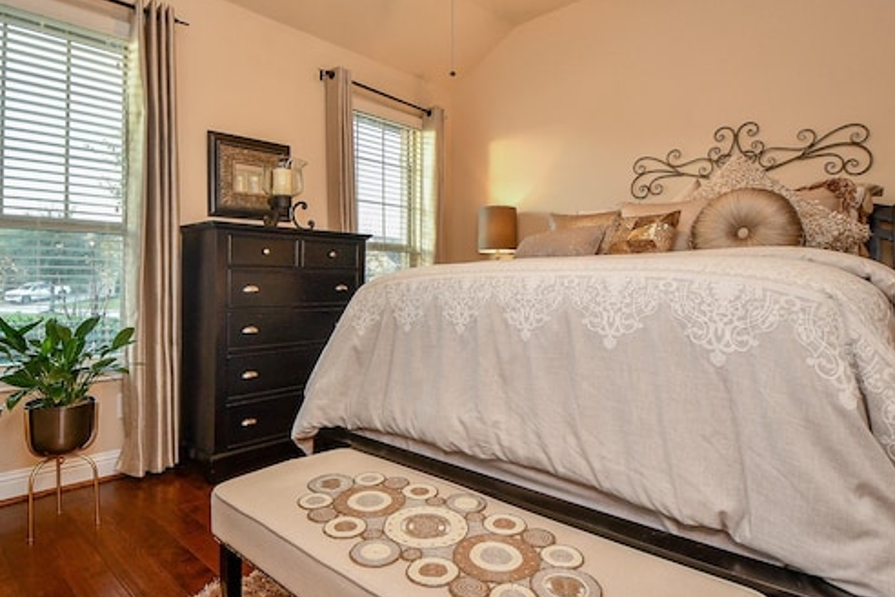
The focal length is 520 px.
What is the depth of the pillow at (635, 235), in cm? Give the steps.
Edges: (602, 243), (677, 235)
True span: about 36.6 cm
Span in pixels = sqrt((677 - 602)^2 + (243 - 235)^2) = 75 px
Depth = focal length * true span / span in pixels = 520 * 36.6 / 75 = 253.8 cm
